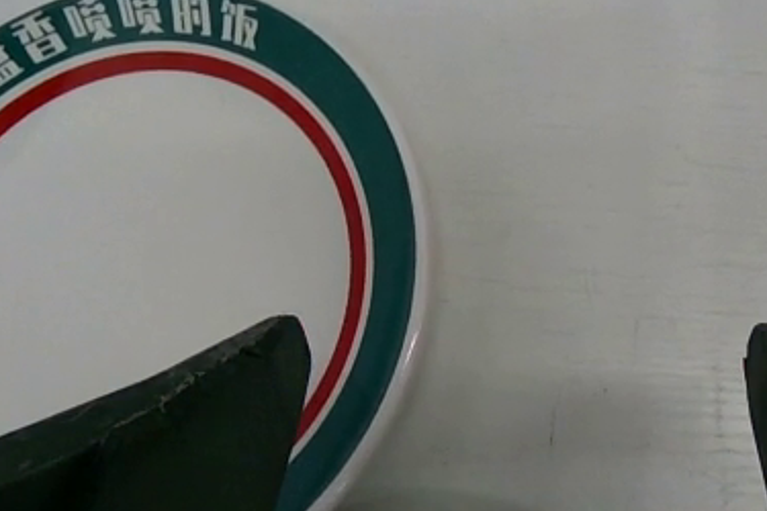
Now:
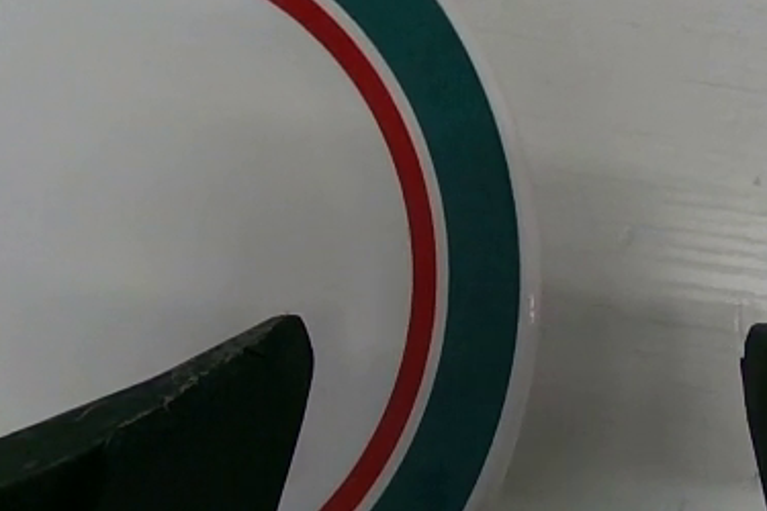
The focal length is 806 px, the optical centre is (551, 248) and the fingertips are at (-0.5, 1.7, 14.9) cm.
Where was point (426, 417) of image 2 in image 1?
[358, 359]
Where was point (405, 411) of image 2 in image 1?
[344, 359]
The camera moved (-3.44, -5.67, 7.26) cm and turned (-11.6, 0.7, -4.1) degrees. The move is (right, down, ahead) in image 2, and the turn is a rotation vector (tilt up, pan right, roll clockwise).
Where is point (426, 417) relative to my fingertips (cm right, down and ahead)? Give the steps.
Match in image 1: (358, 359)
Lens distortion: small
With the camera's turn undone = (358, 359) rotated by (11.6, -0.7, 4.1) degrees = (347, 181)
Disparity in y = 181 - 417 = -236 px
Pixels from centre = 181 - 248 = -67 px
Depth = (focal length * move down - pixels from centre * move ahead) / disparity = (806 * (-5.67) - (-67) * 7.26) / (-236) = (-4570.02 - (-486.42)) / (-236) = -4083.6 / (-236) = 17.3 cm
Right of the camera = (x - centre x) * depth / focal length = (426 - 551) * 17.3 / 806 = -2.7 cm
Down from the camera = (y - centre y) * depth / focal length = (417 - 248) * 17.3 / 806 = 3.6 cm
Offset = (right, down, depth) - fingertips = (-2.7, 3.6, 17.3) - (-0.5, 1.7, 14.9) = (-2.2, 1.9, 2.4) cm
Would closing now pinch that exact spot? no
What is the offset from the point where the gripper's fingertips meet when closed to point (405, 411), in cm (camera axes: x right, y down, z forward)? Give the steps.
Match in image 1: (344, 359)
Lens distortion: small
With the camera's turn undone = (344, 359) rotated by (11.6, -0.7, 4.1) degrees = (333, 180)
Disparity in y = 180 - 411 = -231 px
Pixels from centre = 180 - 248 = -68 px
Depth = (focal length * move down - pixels from centre * move ahead) / disparity = (806 * (-5.67) - (-68) * 7.26) / (-231) = (-4570.02 - (-493.68)) / (-231) = -4076.34 / (-231) = 17.6 cm
Right of the camera = (x - centre x) * depth / focal length = (405 - 551) * 17.6 / 806 = -3.2 cm
Down from the camera = (y - centre y) * depth / focal length = (411 - 248) * 17.6 / 806 = 3.6 cm
Offset = (right, down, depth) - fingertips = (-3.2, 3.6, 17.6) - (-0.5, 1.7, 14.9) = (-2.7, 1.9, 2.7) cm
Would closing now pinch that exact spot? no
